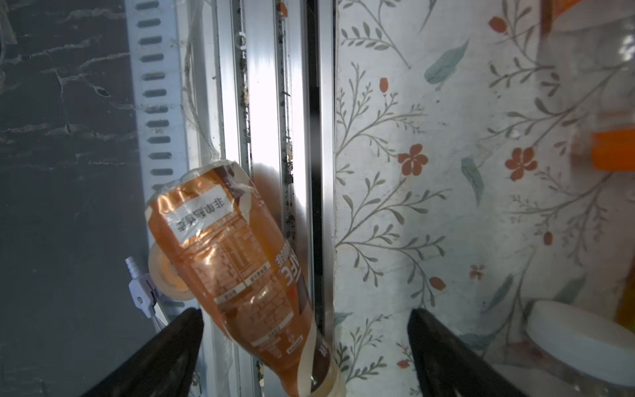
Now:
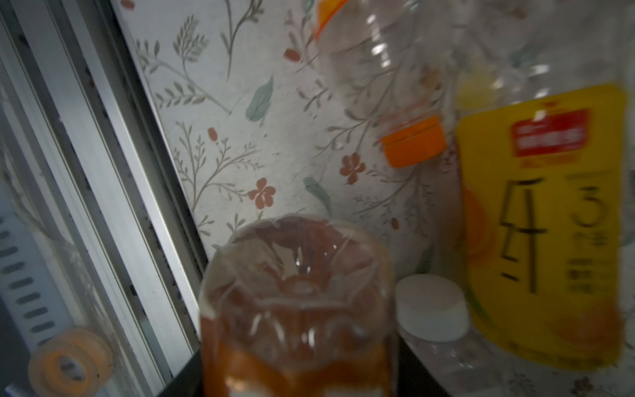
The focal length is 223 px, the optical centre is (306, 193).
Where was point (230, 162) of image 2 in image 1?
[391, 118]
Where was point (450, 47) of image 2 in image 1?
out of view
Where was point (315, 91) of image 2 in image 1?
[509, 69]
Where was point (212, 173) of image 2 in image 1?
[369, 123]
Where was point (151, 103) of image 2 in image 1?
[335, 36]
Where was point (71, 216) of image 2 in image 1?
[223, 125]
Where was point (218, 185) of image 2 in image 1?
[370, 138]
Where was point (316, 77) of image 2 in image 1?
[516, 54]
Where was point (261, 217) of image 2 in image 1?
[402, 184]
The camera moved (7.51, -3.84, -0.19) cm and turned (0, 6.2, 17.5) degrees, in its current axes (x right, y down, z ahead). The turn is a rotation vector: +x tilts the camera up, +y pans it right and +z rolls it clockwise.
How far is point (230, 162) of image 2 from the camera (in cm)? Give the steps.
In image 1: (391, 118)
Lens distortion: small
Corrected for the turn = (391, 118) rotated by (0, -6.2, -17.5) degrees = (339, 102)
Shift in x = 339 - 230 = 109 px
Pixels from centre = 339 - 306 = 33 px
Depth = (focal length × move right - pixels from centre × move ahead) / shift = (223 × 7.51 - 33 × (-0.19)) / 109 = (1674.73 - (-6.27)) / 109 = 1681 / 109 = 15.4 cm
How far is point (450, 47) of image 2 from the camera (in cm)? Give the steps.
In image 1: out of view, so can't triangulate
Estimated depth ≈ 14.6 cm
